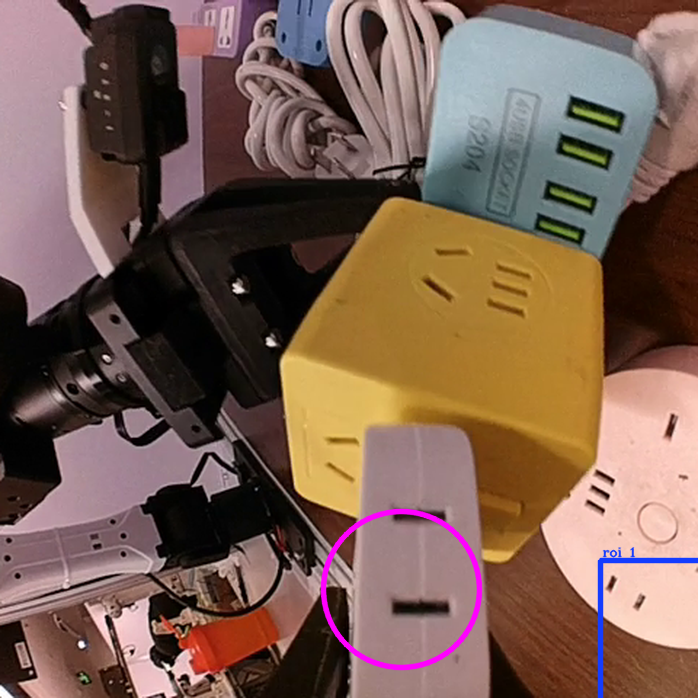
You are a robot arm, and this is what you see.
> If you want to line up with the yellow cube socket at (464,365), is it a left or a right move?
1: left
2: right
2
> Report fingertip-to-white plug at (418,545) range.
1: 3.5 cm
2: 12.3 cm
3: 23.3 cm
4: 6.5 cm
1
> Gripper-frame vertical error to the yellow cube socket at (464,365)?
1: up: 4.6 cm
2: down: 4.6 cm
1
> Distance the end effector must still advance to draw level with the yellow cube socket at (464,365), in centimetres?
2.1 cm
